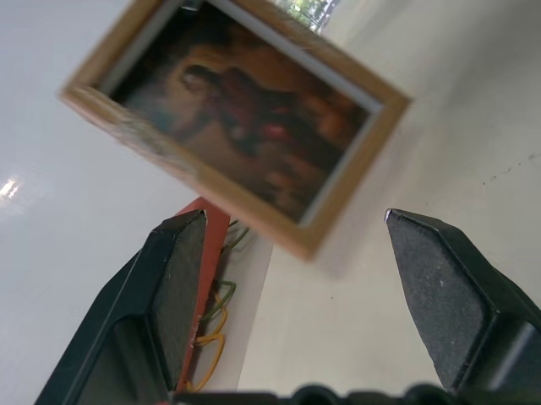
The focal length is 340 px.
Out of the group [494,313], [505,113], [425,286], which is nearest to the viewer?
[494,313]

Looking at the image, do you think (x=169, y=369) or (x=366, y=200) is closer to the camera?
(x=169, y=369)

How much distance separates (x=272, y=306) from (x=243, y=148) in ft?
0.39

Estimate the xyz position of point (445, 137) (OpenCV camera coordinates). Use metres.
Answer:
(0.097, -0.038, 0.185)

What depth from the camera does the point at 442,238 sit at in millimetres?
76

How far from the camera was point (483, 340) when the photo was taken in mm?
63

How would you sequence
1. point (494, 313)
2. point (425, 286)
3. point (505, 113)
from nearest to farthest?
point (494, 313) → point (425, 286) → point (505, 113)

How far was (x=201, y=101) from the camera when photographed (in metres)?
0.21

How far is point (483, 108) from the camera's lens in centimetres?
17.1

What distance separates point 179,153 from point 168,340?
0.15 m

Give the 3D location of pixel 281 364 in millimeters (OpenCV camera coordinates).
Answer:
(7, 96, 199)

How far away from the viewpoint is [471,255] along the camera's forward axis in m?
0.07

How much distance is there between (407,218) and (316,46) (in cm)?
16.1

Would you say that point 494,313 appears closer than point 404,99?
Yes

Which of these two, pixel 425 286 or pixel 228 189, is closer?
pixel 425 286

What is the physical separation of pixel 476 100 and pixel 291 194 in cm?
11.4

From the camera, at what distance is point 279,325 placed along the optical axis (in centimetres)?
22.4

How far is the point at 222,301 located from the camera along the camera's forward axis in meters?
0.35

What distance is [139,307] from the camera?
0.06m

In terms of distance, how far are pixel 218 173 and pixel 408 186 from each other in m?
0.11

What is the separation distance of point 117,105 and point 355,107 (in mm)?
150

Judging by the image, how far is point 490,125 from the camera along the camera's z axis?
161 mm

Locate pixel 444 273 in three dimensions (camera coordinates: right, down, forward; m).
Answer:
(0.039, 0.016, 0.074)
